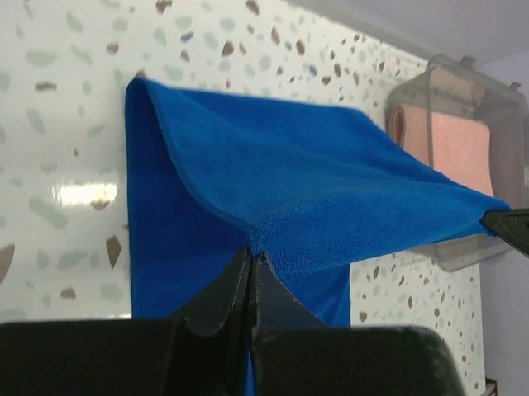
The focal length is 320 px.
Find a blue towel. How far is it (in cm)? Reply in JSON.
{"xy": [306, 214], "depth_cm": 16.9}
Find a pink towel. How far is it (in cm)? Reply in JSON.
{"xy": [459, 139], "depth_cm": 62.0}
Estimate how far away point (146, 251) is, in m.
0.288
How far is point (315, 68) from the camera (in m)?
0.425
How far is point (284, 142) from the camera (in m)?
0.347
